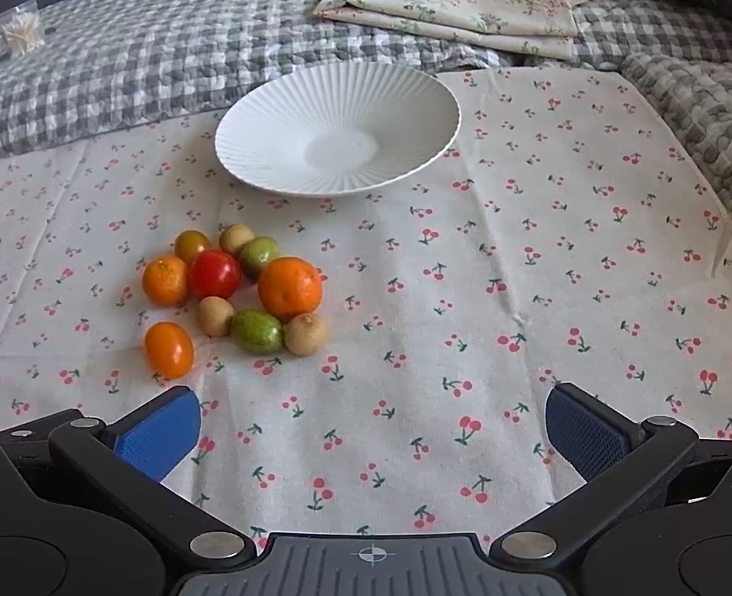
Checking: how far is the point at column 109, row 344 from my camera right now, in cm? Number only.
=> 36.0
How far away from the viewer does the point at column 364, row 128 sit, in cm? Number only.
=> 49.1
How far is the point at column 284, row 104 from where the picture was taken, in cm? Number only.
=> 49.6
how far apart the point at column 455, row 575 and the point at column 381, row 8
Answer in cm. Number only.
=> 60.6
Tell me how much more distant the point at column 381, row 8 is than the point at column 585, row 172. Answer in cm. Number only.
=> 11.9
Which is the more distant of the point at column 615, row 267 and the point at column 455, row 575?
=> point at column 615, row 267
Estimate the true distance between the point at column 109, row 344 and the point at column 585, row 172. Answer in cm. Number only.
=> 40.9
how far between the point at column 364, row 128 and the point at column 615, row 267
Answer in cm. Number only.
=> 26.7
